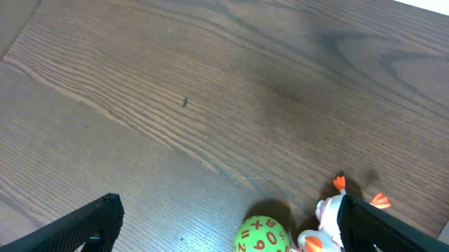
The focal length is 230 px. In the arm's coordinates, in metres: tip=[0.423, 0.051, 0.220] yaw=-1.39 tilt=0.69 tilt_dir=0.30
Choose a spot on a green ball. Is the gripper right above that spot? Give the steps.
Green ball: at (261, 236)
Going straight down, the gripper lands at: (241, 187)
Offset right in the image: about 0.024 m
Offset up in the image: about -0.050 m
Image right, in the arm's axes = (cos(yaw), sin(yaw)) = (cos(-1.39), sin(-1.39)) = (0.180, -0.984)
Image up, in the arm's axes = (-sin(yaw), cos(yaw)) = (0.984, 0.180)
Move = offset right * image right + offset up * image up = 0.024 * (0.180, -0.984) + (-0.050) * (0.984, 0.180) = (-0.045, -0.033) m
Goal = tip + move = (0.423, 0.051) + (-0.045, -0.033) = (0.378, 0.018) m
Distance to move = sqrt((-0.045)^2 + (-0.033)^2) = 0.056 m
Lined up (within 0.02 m)? 0.056 >= 0.02, so no
